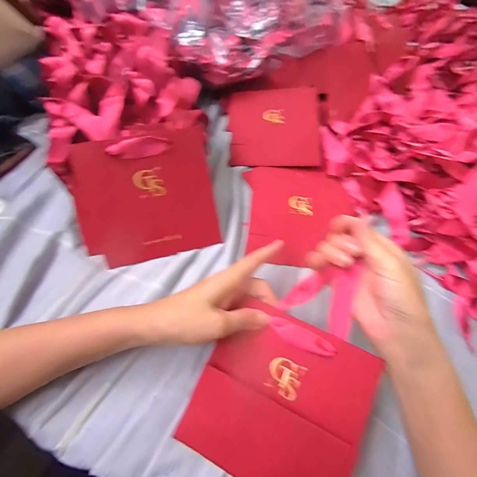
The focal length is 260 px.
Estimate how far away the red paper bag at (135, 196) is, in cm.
29.8
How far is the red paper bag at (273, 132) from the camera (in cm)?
41.1
